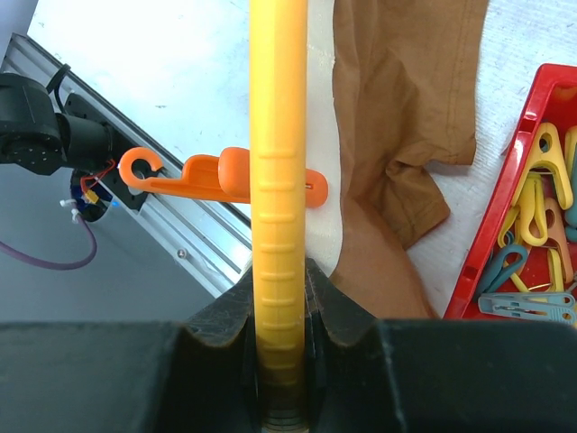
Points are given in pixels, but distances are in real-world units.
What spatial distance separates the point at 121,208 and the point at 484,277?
40.8cm

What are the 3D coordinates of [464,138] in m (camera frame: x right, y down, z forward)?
(0.137, -0.059, 0.272)

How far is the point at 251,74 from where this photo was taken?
0.06 m

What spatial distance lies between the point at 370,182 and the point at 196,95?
0.777 ft

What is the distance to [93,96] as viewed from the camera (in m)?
0.48

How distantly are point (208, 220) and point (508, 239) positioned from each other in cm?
28.0

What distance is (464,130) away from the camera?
27.2cm

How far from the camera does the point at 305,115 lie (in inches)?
2.57

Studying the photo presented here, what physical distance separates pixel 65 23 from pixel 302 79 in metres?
0.61

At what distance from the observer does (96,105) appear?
1.551 ft

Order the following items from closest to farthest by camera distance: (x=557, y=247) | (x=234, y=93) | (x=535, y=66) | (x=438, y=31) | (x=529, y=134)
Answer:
(x=529, y=134) → (x=557, y=247) → (x=535, y=66) → (x=438, y=31) → (x=234, y=93)

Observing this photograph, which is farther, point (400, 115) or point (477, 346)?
point (400, 115)

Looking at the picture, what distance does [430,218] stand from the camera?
0.28 metres

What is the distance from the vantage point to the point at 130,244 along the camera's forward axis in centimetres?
44.2

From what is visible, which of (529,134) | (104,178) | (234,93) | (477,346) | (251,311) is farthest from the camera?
(104,178)

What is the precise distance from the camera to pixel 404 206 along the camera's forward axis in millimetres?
276

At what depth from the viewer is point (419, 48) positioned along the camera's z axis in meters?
0.29

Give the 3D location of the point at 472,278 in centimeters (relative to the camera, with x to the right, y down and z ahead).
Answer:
(10.9, 3.7, 20.6)

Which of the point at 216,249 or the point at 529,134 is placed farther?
the point at 216,249

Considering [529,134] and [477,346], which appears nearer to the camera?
[477,346]

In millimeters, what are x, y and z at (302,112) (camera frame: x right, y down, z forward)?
(3, -19, 64)

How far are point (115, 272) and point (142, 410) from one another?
1.562 ft

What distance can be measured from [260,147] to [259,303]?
3.2 cm
